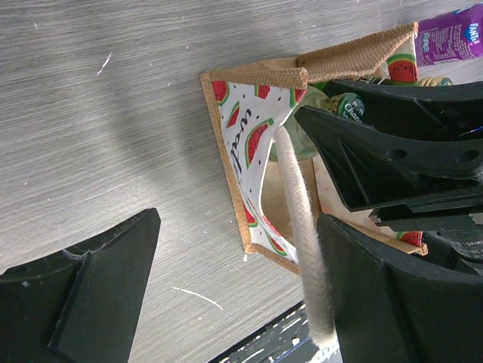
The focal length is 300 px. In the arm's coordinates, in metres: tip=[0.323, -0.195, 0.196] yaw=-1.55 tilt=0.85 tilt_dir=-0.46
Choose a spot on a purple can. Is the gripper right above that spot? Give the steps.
Purple can: at (448, 37)
Spot straight below the gripper: (156, 174)
Error right in the image ~ 0.361 m
Error up in the image ~ 0.172 m
Image right, in the arm's axes = (cos(yaw), sin(yaw)) = (cos(-1.55), sin(-1.55)) = (0.021, -1.000)
Image up, in the arm's axes = (-sin(yaw), cos(yaw)) = (1.000, 0.021)
Move = error right * image right + error up * image up = 0.361 * (0.021, -1.000) + 0.172 * (1.000, 0.021) = (0.180, -0.357) m
New position = tip + move = (0.323, -0.195) + (0.180, -0.357) = (0.503, -0.552) m
Length of the move = sqrt(0.180**2 + (-0.357)**2) = 0.400 m
Lined up (within 0.02 m)? 0.400 >= 0.02, so no
